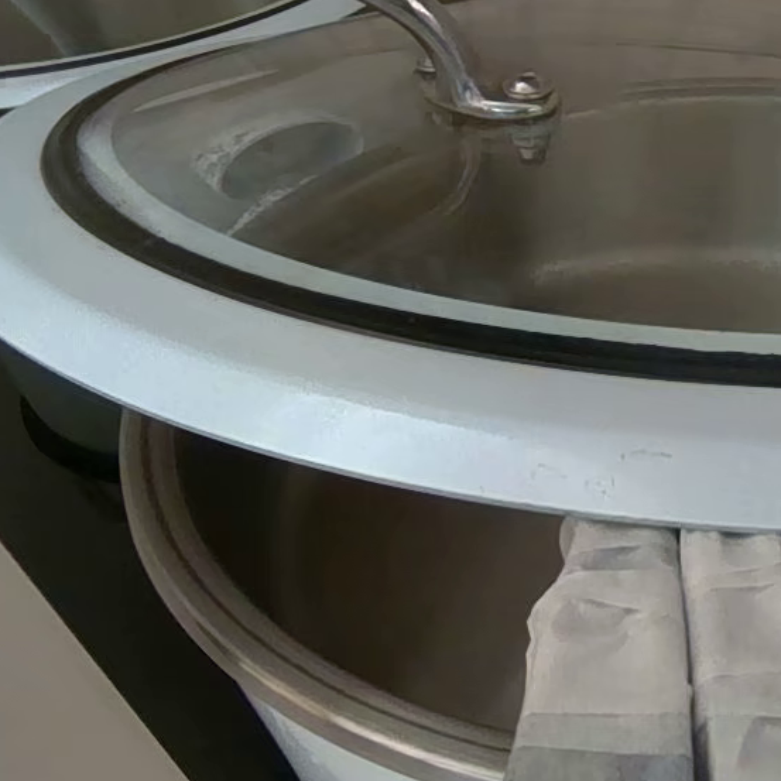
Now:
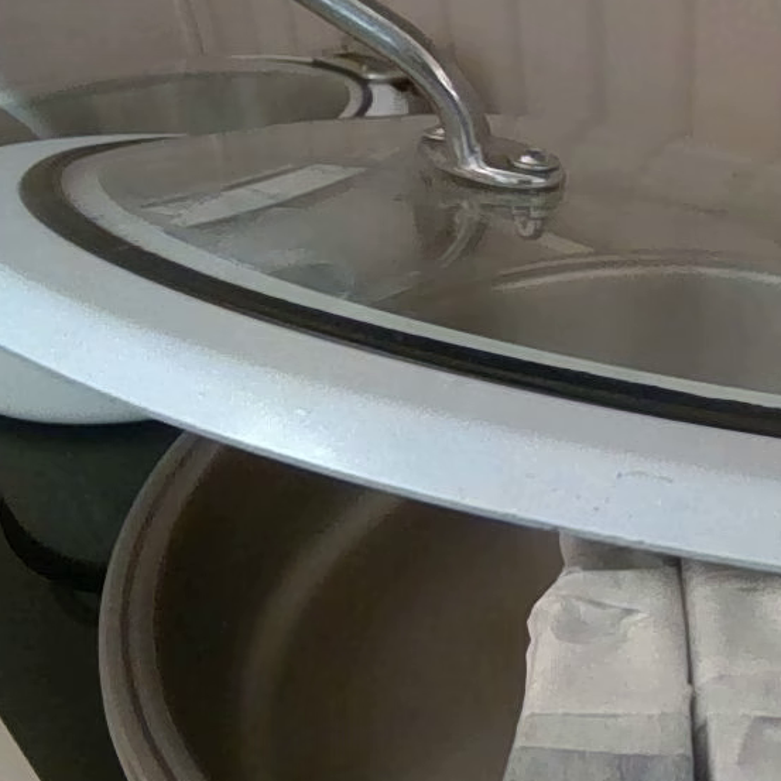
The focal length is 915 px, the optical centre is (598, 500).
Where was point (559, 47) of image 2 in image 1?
out of view
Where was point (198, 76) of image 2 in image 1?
out of view
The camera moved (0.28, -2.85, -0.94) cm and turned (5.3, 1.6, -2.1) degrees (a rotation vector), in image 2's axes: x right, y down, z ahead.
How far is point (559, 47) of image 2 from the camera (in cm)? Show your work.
Match in image 1: out of view, so can't triangulate
Estimated depth: about 57.6 cm
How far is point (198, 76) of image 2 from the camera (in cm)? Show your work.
Match in image 1: out of view, so can't triangulate
Estimated depth: about 64.1 cm
